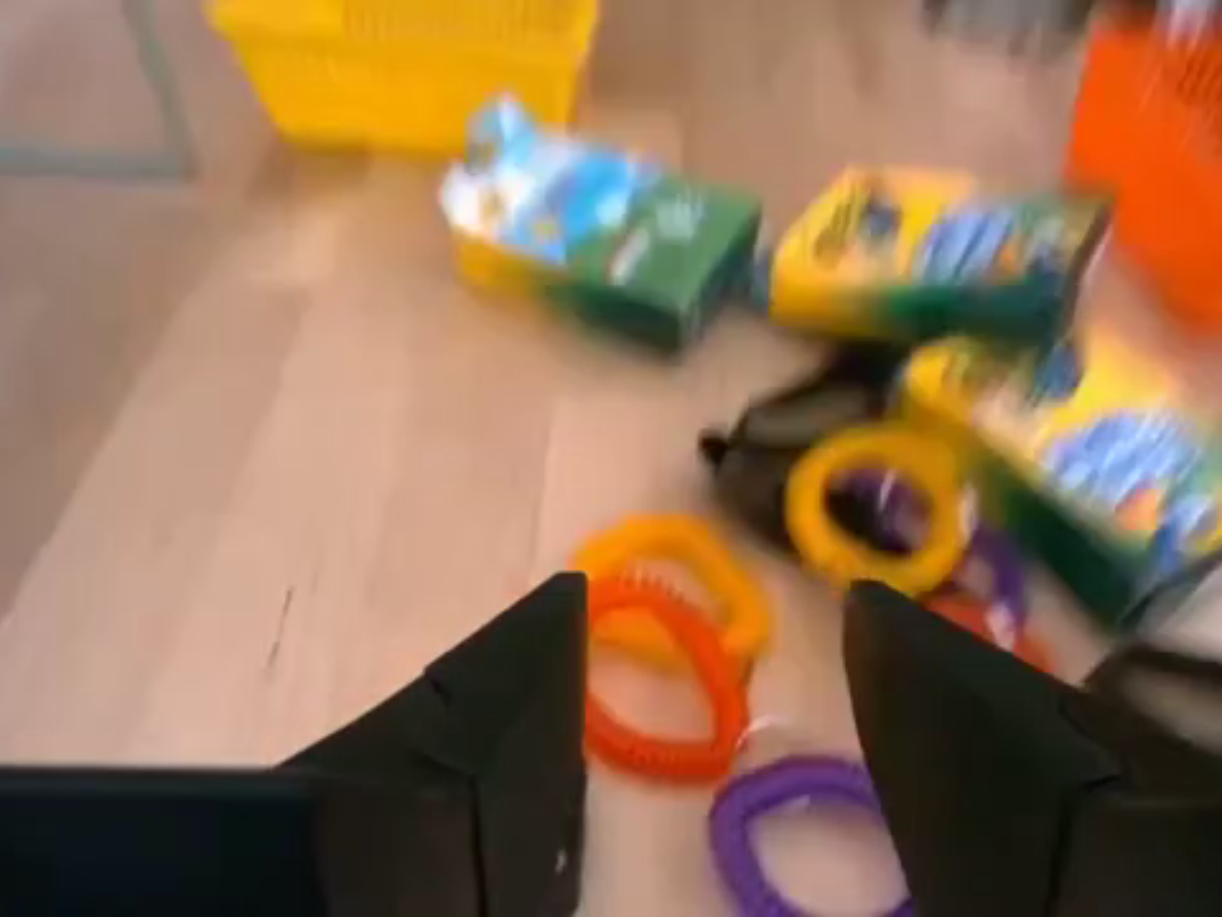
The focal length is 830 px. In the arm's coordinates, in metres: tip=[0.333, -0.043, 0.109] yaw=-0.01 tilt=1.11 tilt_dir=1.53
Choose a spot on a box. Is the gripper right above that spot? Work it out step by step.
Box: pixel (1139, 495)
Where the gripper would land: below the image
Gap right in the image ≈ 0.176 m
Gap up in the image ≈ 0.132 m
Image right, in the arm's axes = (cos(yaw), sin(yaw)) = (cos(-0.01), sin(-0.01)) = (1.000, -0.010)
Image up, in the arm's axes = (-sin(yaw), cos(yaw)) = (0.010, 1.000)
Move = gap right × image right + gap up × image up = 0.176 × (1.000, -0.010) + 0.132 × (0.010, 1.000) = (0.177, 0.130) m
Goal = tip + move = (0.333, -0.043) + (0.177, 0.130) = (0.510, 0.087) m
Distance to move = √(0.177² + 0.130²) = 0.220 m
Lined up (within 0.02 m)? 0.220 ≥ 0.02, so no
